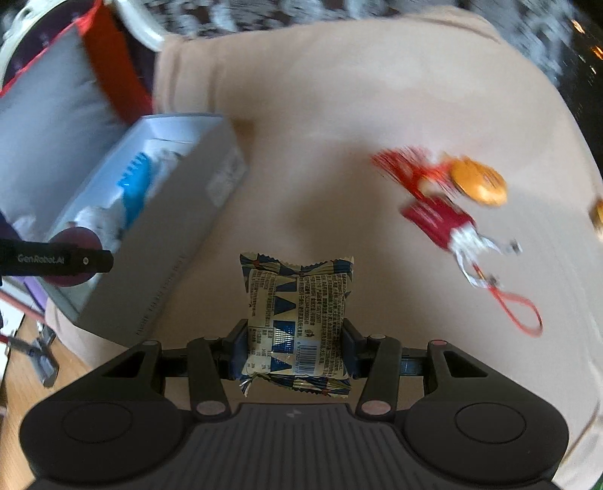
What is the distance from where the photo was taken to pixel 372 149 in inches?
16.16

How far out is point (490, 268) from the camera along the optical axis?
0.964 feet

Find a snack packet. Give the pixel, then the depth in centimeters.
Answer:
(296,320), 12.7 centimeters

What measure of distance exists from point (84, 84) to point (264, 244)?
1.460ft

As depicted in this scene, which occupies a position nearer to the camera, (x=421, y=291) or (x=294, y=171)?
(x=421, y=291)

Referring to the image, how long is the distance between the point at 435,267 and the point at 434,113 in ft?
0.846

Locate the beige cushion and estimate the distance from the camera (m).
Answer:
[338, 113], 0.411 m

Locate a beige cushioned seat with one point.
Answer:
(338, 94)

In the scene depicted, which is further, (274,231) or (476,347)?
(274,231)

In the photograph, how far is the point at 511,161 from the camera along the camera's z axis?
0.344m

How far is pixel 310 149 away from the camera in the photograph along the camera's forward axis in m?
0.429

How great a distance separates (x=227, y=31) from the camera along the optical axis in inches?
15.55

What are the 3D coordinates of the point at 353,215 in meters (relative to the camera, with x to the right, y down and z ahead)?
(0.082, -0.067, 0.361)

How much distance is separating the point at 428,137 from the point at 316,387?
431 mm

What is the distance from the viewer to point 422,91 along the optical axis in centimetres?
34.1

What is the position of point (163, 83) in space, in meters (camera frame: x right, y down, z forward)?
(-0.258, -0.368, 0.431)

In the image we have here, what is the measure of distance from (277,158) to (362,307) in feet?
0.893

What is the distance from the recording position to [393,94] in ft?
1.186

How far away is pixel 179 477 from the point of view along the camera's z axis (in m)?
0.035
